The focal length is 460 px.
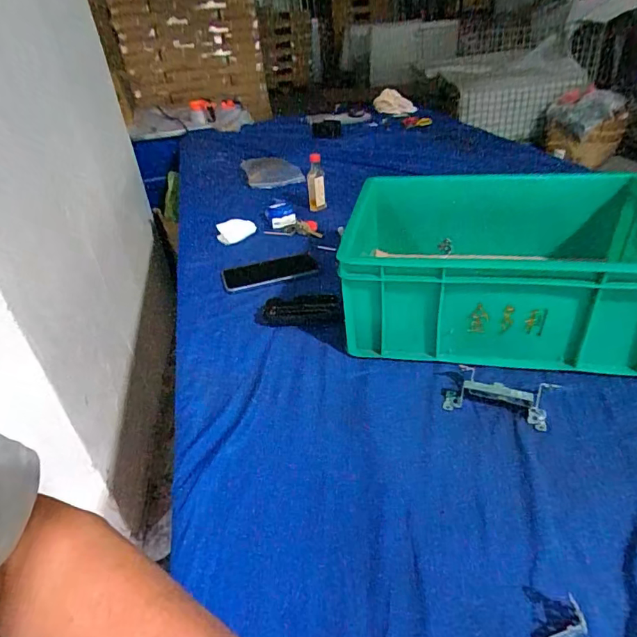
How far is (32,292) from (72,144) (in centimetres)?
49.7

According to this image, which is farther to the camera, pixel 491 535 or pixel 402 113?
pixel 402 113

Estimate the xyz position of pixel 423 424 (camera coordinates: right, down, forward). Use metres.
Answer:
(0.114, 0.115, 0.495)

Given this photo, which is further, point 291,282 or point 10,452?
point 291,282

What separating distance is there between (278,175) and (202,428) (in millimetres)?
794

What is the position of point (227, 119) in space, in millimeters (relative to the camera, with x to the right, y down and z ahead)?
(-332, -724, 1655)

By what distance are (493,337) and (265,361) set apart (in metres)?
0.29

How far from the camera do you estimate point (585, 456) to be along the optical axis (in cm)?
44.2

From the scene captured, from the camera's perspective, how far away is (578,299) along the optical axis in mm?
492

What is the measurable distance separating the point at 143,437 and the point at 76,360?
474mm

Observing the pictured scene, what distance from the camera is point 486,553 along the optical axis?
1.242 feet

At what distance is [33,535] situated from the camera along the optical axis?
30.4cm

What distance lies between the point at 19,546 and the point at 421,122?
5.295ft

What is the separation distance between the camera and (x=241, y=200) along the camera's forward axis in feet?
3.85

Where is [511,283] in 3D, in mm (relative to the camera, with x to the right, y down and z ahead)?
(209, -38, 494)

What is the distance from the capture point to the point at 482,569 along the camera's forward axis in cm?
36.9

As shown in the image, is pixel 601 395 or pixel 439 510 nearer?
pixel 439 510

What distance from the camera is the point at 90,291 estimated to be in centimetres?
104.3

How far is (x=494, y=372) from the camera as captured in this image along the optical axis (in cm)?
56.0

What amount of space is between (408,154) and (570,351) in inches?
50.10

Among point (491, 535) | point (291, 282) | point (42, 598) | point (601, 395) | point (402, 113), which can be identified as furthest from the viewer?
point (402, 113)

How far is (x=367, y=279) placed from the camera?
0.52 meters

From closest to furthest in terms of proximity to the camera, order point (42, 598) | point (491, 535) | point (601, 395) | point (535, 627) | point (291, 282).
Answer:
point (42, 598), point (535, 627), point (491, 535), point (601, 395), point (291, 282)
